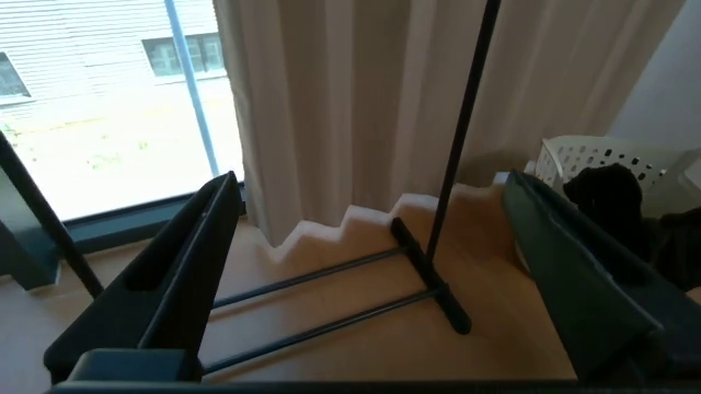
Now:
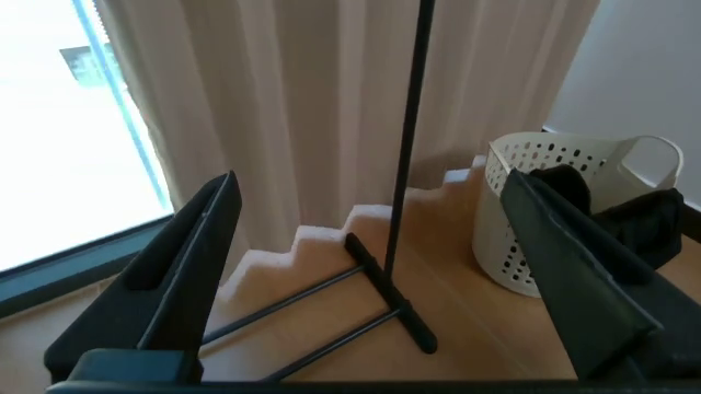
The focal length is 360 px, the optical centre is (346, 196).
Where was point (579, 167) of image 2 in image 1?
[637, 176]
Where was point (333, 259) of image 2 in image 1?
[378, 239]
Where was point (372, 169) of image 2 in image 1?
[424, 159]
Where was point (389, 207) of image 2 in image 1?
[436, 198]
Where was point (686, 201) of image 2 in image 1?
out of view
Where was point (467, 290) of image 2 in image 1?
[505, 283]
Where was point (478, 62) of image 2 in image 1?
[539, 64]
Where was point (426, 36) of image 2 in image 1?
[490, 27]
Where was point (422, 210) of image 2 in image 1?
[468, 206]
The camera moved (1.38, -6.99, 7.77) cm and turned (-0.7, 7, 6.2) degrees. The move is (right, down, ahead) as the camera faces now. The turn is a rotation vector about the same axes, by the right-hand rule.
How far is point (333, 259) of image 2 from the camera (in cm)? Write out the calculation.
In image 1: (378, 239)
Lens distortion: small
With the camera's turn undone = (378, 239) rotated by (0.7, -7, -6.2) degrees = (338, 233)
Parallax in y = 233 - 259 = -26 px
Pixels from centre = 233 - 196 = 37 px
Depth = (focal length * move down - pixels from centre * move ahead) / parallax = (360 * (-6.99) - 37 * 7.77) / (-26) = (-2516.4 - 287.49) / (-26) = -2803.89 / (-26) = 107.8 cm
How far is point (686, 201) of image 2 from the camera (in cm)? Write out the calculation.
In image 1: out of view, so can't triangulate
Estimated depth: about 114.9 cm
